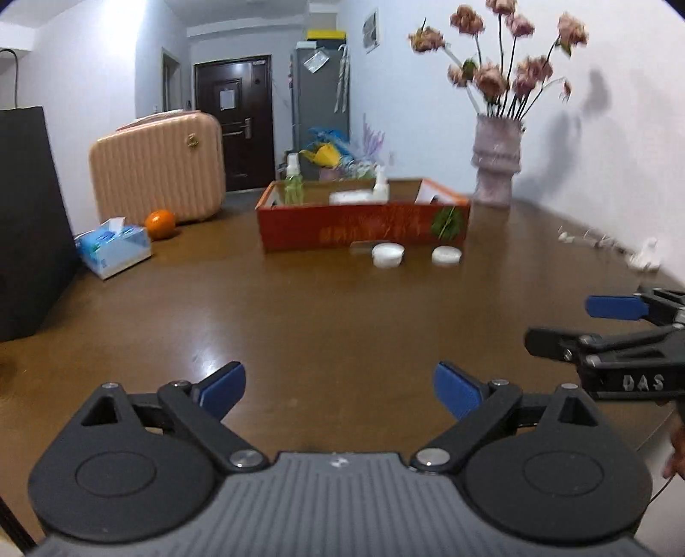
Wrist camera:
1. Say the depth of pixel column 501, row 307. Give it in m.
0.330 m.
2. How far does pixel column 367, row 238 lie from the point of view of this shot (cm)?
About 47.8 cm from the camera.
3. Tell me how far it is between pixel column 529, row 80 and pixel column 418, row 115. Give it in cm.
Estimated: 114.9 cm.
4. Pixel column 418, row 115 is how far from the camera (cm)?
155.9 cm from the camera.
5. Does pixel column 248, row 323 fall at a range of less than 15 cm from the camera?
no
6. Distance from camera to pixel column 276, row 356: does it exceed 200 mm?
yes
